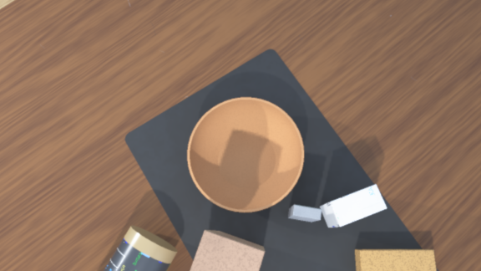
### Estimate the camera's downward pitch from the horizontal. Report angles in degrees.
75

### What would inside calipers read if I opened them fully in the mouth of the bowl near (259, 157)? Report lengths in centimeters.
14.1

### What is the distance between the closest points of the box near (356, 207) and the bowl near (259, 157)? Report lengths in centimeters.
4.3

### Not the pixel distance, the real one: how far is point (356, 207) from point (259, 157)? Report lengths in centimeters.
15.1

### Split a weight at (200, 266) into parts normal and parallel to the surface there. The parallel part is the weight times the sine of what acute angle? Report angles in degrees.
0

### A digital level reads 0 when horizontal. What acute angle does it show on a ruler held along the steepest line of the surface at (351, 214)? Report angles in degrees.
0

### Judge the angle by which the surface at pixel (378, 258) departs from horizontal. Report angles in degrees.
0

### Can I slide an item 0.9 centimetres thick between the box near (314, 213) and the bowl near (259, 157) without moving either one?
yes

